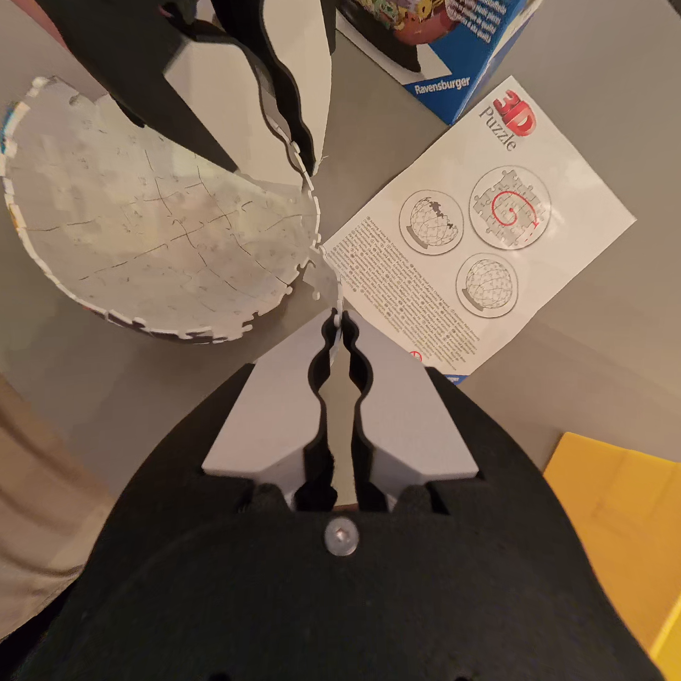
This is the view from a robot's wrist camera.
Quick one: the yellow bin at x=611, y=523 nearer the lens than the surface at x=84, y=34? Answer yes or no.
no
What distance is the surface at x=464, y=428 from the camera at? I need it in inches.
2.9 in
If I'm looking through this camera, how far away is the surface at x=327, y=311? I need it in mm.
128 mm
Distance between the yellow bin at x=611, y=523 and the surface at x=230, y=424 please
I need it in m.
0.213 m
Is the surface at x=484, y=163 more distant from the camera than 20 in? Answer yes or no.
no
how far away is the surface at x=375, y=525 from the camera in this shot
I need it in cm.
5.1 cm
